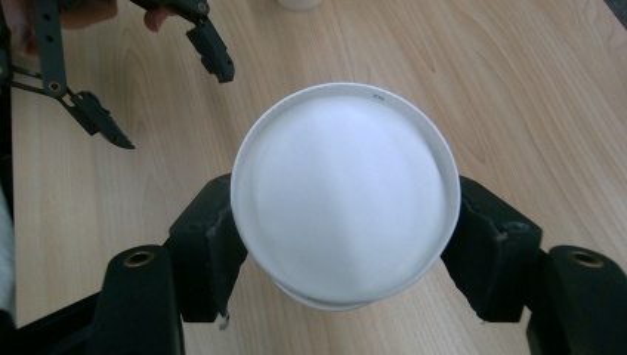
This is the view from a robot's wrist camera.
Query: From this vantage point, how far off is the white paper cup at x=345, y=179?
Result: Depth: 0.080 m.
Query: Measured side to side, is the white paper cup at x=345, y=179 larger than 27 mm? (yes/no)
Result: Yes.
